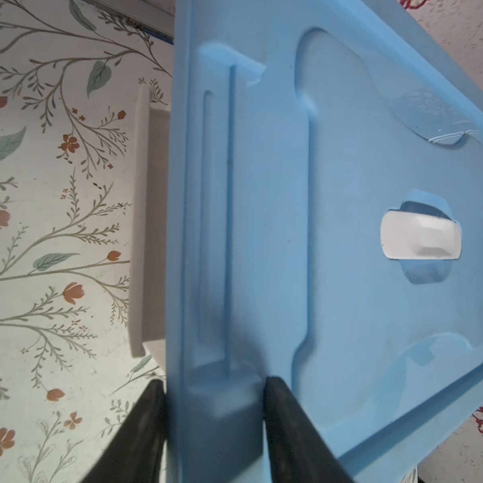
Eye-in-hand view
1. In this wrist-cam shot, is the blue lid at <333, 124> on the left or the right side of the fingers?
right
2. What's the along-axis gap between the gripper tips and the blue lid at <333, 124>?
about 0.075 meters
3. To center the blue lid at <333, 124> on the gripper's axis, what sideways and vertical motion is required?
0.056 meters to the right, 0.076 meters up
